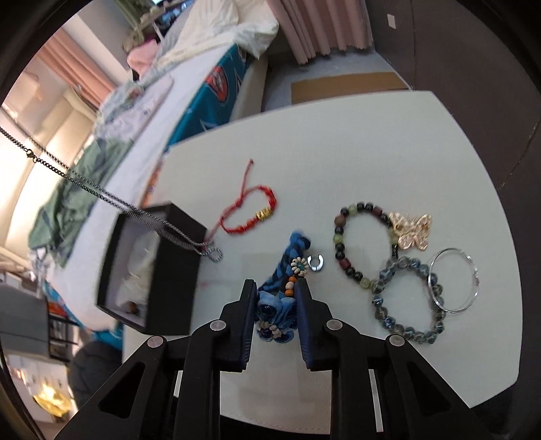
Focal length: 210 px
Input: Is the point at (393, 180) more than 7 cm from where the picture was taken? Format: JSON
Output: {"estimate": true}
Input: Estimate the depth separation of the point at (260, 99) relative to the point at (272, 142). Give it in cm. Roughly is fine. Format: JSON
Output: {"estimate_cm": 64}
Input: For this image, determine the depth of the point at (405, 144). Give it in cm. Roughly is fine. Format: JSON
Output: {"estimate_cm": 17}
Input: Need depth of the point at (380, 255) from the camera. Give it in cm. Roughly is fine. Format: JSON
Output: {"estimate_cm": 15}
